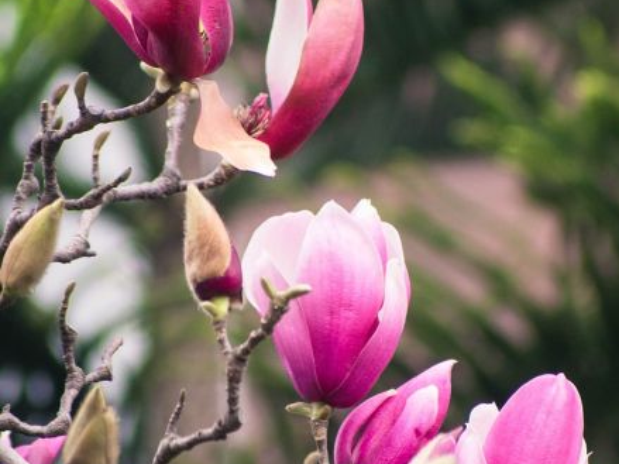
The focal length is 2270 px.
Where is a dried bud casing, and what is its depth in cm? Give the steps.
Position in the image: (209, 253)
Endpoints: (191, 184), (229, 302)
Size in pixels = sqrt((229 - 191)^2 + (302 - 184)^2) = 124 px
Physical size: about 4.4 cm
Distance from the camera = focal length * physical size / size in pixels = 2270 * 4.4 / 124 = 80.5 cm
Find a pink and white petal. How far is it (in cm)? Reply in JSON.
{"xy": [532, 457], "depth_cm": 82.4}
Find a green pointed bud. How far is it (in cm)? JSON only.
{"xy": [92, 447], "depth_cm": 73.6}
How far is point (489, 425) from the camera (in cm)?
84.7
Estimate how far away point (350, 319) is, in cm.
82.5
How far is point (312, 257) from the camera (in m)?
0.821
